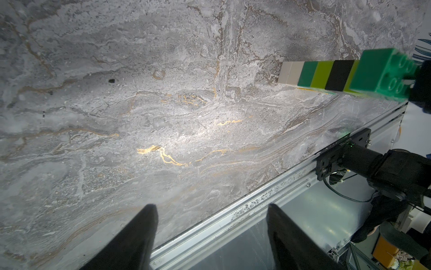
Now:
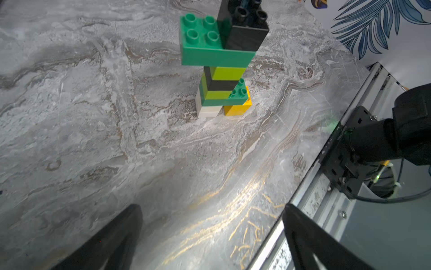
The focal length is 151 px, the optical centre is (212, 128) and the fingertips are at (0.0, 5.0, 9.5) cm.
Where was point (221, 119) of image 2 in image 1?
[290, 94]
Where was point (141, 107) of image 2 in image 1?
[243, 48]
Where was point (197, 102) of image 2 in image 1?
[283, 68]
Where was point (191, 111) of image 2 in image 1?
[276, 74]
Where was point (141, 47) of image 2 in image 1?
out of view
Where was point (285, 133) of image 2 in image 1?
[318, 126]
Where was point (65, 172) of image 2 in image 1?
[167, 86]
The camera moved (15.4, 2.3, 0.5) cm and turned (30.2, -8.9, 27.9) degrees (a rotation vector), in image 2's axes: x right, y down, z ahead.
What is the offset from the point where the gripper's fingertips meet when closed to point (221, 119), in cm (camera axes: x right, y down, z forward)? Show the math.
In image 1: (290, 94)
Lens distortion: small
Without the rotation = (290, 94) rotated by (-30.2, 8.9, -27.9) degrees = (310, 132)
Disparity in x = 310 − 221 = 89 px
Pixels from centre = 310 − 212 = 98 px
Depth = (focal length × move right − pixels from centre × move ahead) ÷ disparity = (151 × 15.4 − 98 × 0.5) ÷ 89 = (2325.4 − 49) ÷ 89 = 2276.4 ÷ 89 = 25.6 cm
Right of the camera = (x − centre x) × depth ÷ focal length = (221 − 212) × 25.6 ÷ 151 = 1.5 cm
Down from the camera = (y − centre y) × depth ÷ focal length = (119 − 128) × 25.6 ÷ 151 = -1.5 cm
Offset = (right, down, depth) − fingertips = (1.5, -1.5, 25.6) − (0.0, 5.0, 9.5) = (1.5, -6.5, 16.1) cm
Between the fingers? no
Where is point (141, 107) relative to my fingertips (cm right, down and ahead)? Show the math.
In image 1: (243, 48)
Lens distortion: small
Without the rotation = (243, 48) rotated by (-30.2, 8.9, -27.9) degrees = (243, 121)
Disparity in x = 243 − 141 = 102 px
Pixels from centre = 243 − 212 = 31 px
Depth = (focal length × move right − pixels from centre × move ahead) ÷ disparity = (151 × 15.4 − 31 × 0.5) ÷ 102 = (2325.4 − 15.5) ÷ 102 = 2309.9 ÷ 102 = 22.6 cm
Right of the camera ≈ -10.6 cm
Down from the camera ≈ -2.9 cm
Offset = (right, down, depth) − fingertips = (-10.6, -2.9, 22.6) − (0.0, 5.0, 9.5) = (-10.6, -7.9, 13.1) cm
Between the fingers? no
